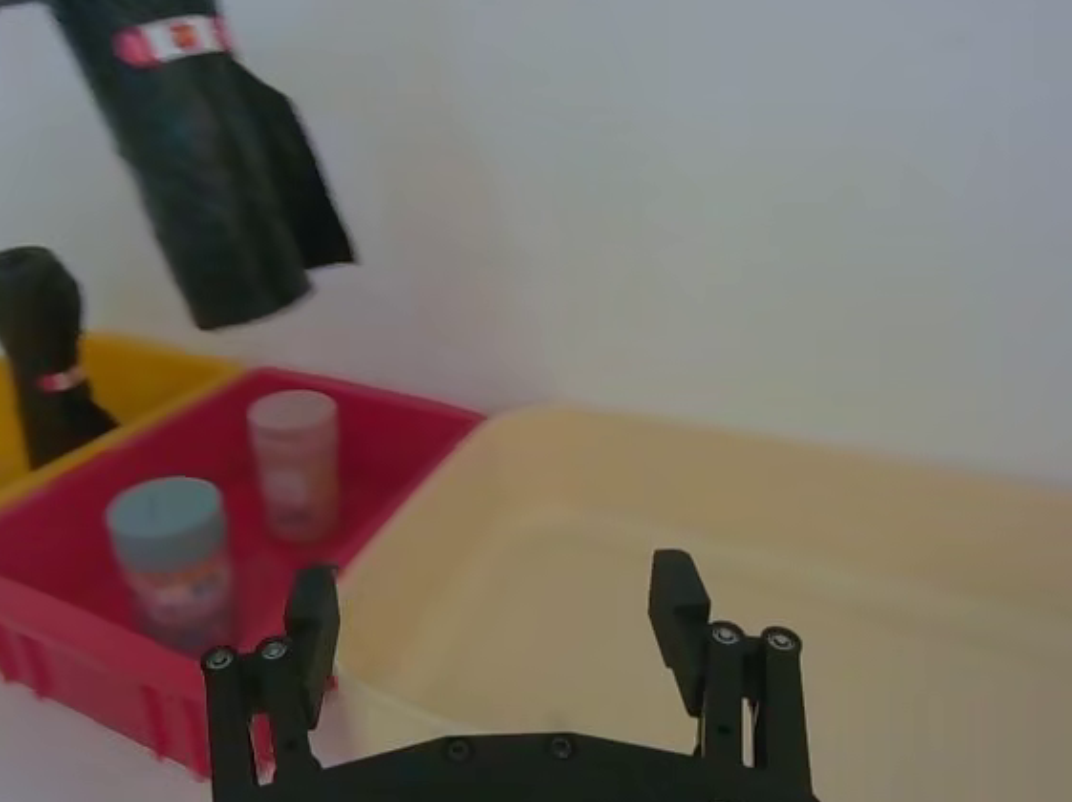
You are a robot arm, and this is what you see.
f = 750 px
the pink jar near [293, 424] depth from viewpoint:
42.0 cm
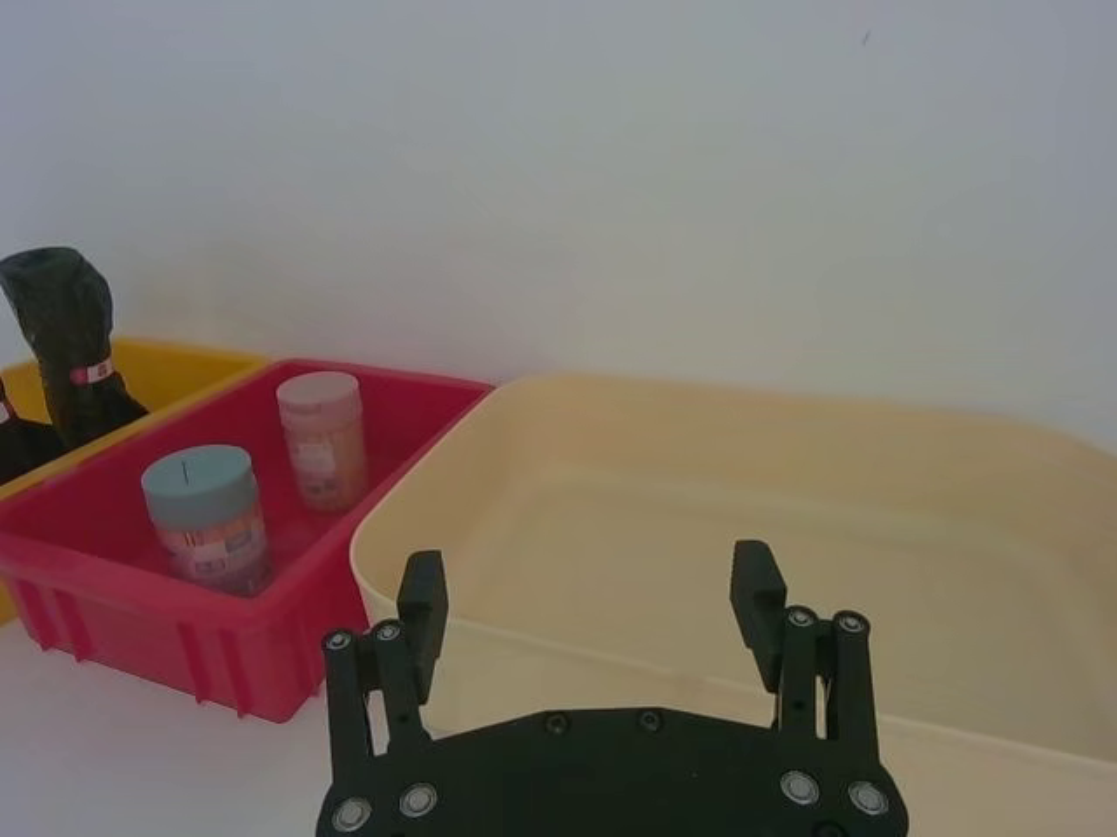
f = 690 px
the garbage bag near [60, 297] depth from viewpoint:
40.5 cm
